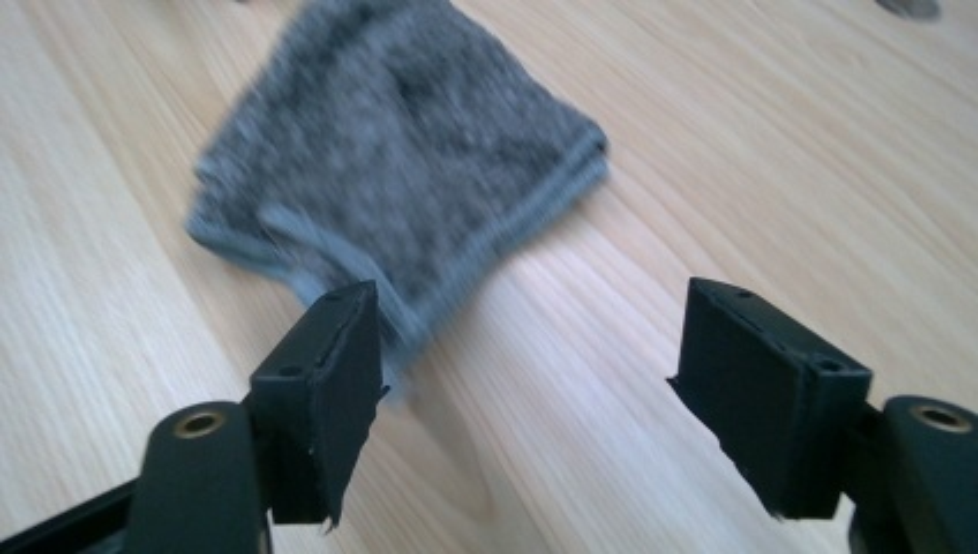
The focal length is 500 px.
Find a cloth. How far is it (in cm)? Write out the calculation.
Location: (397, 148)
Opposite edges: (262, 74), (501, 259)
Size in the image = √((501 - 262)² + (259 - 74)²) = 302 px
True size ≈ 11.8 cm
Distance from the camera = focal length · true size / size in the image = 500 · 11.8 / 302 = 19.5 cm
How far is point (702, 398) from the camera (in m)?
0.093
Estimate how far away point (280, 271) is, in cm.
16.7
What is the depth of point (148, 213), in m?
0.173
